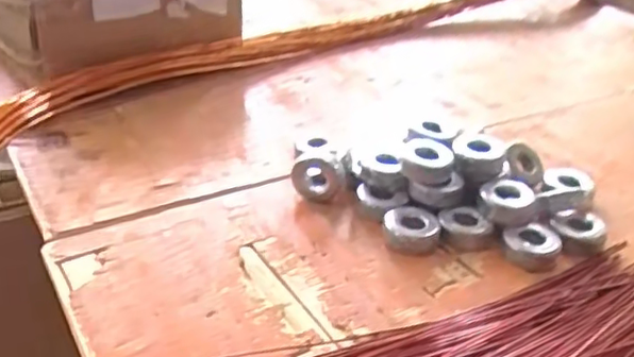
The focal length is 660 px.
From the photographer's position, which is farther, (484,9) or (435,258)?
(484,9)

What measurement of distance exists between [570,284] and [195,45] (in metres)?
0.590

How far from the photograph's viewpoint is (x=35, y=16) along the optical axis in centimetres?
79.4

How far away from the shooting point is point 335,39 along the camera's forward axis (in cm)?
104.6

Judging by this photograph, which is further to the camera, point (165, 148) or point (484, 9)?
point (484, 9)

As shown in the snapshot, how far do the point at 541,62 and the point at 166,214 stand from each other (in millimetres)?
682

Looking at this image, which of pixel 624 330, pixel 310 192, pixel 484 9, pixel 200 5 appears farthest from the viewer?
pixel 484 9

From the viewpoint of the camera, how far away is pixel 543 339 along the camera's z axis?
19.78 inches

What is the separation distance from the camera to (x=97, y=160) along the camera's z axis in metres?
0.728

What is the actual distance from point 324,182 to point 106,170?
9.34 inches

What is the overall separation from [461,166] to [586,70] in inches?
20.10

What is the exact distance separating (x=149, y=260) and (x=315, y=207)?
0.571 feet

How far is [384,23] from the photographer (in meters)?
1.119

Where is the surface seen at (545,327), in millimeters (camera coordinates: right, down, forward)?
(179, 117, 516)

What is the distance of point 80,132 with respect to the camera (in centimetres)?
77.9

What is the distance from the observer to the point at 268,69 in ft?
3.138

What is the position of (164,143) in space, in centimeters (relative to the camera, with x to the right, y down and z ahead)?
(-18.3, -4.1, 79.1)

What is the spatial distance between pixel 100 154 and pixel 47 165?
57 mm

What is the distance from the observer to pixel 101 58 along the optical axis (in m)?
0.869

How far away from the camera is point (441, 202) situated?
636 millimetres

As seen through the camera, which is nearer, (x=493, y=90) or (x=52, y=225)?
(x=52, y=225)

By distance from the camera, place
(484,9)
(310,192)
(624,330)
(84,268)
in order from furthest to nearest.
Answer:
(484,9) → (310,192) → (84,268) → (624,330)

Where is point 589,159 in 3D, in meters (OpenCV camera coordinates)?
(0.320, -0.022, 0.773)
